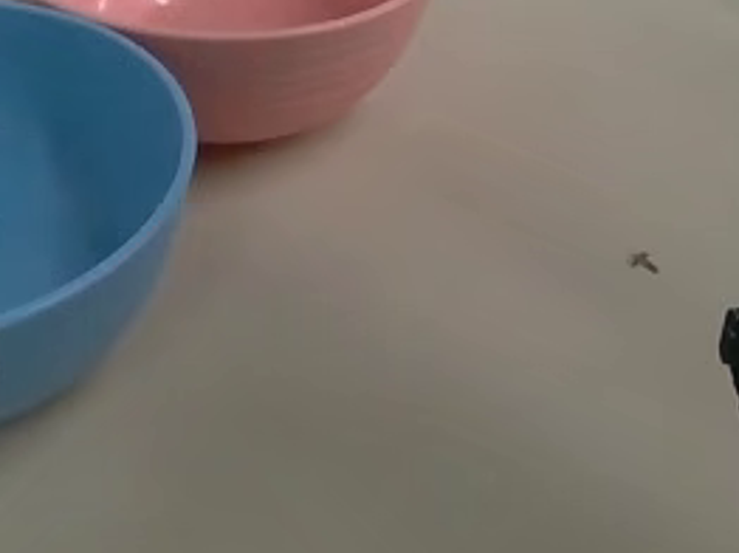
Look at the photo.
From the camera's viewpoint, the closer of the spot at <421, 218> and the spot at <159, 21> is the spot at <421, 218>.
From the camera's viewpoint, the closer of the spot at <466, 300> and the spot at <712, 83> is the spot at <466, 300>.
From the camera's viewpoint, the closer of the spot at <167, 71> and the spot at <370, 148> is the spot at <167, 71>.
The spot at <260, 97> lies at roughly 11.9 in from the camera.
